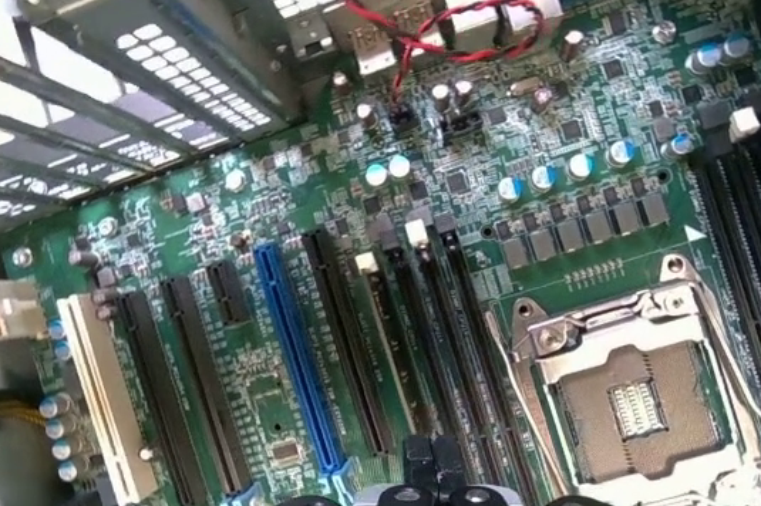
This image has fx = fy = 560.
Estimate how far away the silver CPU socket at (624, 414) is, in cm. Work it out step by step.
True size ≈ 7.2 cm
Edges: (551, 441), (740, 373)
Size in pixels = √((740 - 551)² + (441 - 373)²) = 201 px
Distance = focal length × true size / size in pixels = 560 × 7.2 / 201 = 20.1 cm
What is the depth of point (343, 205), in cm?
22.0
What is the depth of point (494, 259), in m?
0.213
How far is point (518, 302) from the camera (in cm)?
21.1
